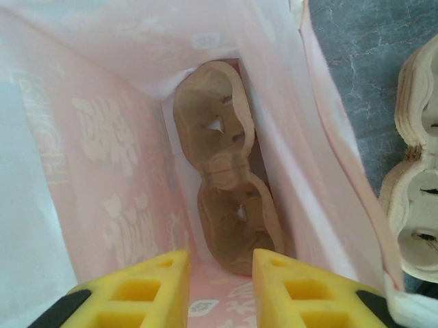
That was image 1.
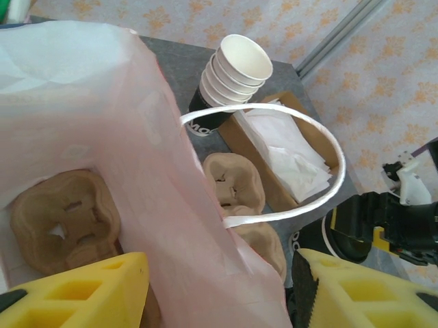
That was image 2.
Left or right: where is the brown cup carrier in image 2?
Left
